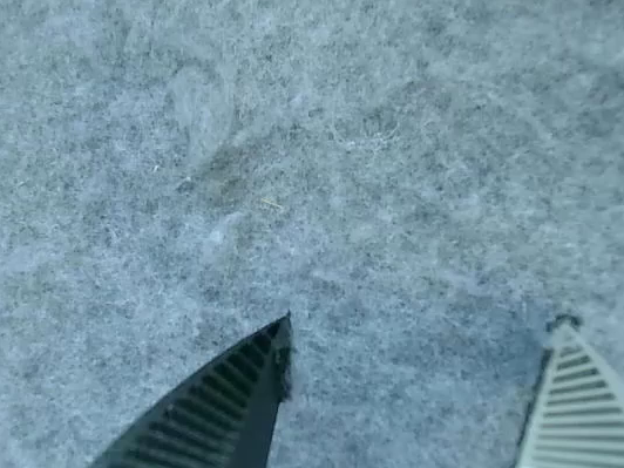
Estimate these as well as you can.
camera range to the spot at (160, 26) (centimeters) = 15.5
camera range to the spot at (38, 20) (centimeters) = 16.9
camera range to the spot at (568, 408) (centimeters) = 8.3
camera range to the spot at (436, 426) (centimeters) = 12.4
camera range to the spot at (570, 102) (centimeters) = 12.1
camera range to the spot at (477, 15) (centimeters) = 12.8
real distance the spot at (570, 102) to the spot at (568, 408) (centimeters) = 7.1
